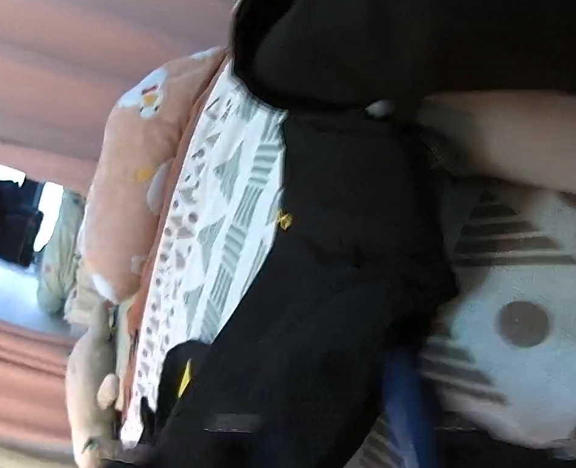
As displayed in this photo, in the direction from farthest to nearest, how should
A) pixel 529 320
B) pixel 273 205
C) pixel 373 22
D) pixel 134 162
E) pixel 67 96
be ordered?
pixel 67 96
pixel 134 162
pixel 273 205
pixel 529 320
pixel 373 22

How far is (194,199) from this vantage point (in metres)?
0.53

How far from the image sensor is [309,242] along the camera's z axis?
0.528 ft

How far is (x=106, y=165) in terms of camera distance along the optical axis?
0.88 meters

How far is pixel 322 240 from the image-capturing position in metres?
0.15

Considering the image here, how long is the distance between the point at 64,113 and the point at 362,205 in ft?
4.88

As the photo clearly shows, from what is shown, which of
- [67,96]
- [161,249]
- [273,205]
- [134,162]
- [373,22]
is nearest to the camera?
[373,22]

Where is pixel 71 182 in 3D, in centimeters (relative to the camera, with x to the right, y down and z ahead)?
(-86.4, -20.9, 130.1)

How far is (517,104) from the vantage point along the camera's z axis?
7.5cm

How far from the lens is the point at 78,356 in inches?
46.93

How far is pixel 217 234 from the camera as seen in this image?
1.324 feet

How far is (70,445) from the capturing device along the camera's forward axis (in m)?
1.42

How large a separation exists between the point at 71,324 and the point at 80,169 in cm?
73.2

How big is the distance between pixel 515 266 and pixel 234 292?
256 mm

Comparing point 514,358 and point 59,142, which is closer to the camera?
point 514,358

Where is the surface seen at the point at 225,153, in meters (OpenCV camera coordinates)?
(-0.078, -0.098, 0.449)

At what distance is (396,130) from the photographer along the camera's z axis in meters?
0.12

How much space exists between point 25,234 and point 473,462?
6.920 feet

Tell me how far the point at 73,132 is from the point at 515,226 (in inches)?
59.76

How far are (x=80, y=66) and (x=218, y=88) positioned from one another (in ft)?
3.29

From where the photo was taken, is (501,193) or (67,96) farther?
(67,96)

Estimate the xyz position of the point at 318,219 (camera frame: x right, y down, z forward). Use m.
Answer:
(0.012, -0.006, 0.155)

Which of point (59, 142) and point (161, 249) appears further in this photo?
point (59, 142)
